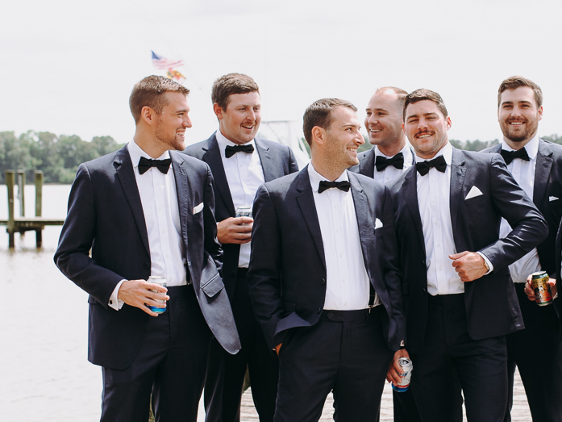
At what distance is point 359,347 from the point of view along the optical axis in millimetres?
3967

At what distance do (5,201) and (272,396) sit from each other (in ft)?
266

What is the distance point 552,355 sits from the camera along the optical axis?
14.5 feet

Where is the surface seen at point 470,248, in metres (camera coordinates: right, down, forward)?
(0.80, 0.16, 3.99)

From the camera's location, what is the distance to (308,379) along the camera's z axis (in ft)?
13.1

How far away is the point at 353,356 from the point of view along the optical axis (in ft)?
13.0

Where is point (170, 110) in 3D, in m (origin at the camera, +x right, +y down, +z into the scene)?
(-0.45, -0.42, 4.09)

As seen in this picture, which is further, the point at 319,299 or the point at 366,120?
the point at 366,120

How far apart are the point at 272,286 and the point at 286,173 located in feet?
3.68

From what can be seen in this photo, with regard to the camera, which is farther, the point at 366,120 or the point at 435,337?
the point at 366,120

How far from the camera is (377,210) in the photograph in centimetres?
410

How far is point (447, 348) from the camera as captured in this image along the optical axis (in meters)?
3.99

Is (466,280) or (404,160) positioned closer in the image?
(466,280)

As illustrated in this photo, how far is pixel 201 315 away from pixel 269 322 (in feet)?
1.11

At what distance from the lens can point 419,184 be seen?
415 cm

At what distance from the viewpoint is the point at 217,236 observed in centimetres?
453

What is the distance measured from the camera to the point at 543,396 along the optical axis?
175 inches

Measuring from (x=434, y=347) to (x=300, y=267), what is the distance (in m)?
0.67

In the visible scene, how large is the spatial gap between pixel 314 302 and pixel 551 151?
4.97 ft

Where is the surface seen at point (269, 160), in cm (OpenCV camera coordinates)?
(-5, -26, 491)

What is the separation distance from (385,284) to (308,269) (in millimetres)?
331
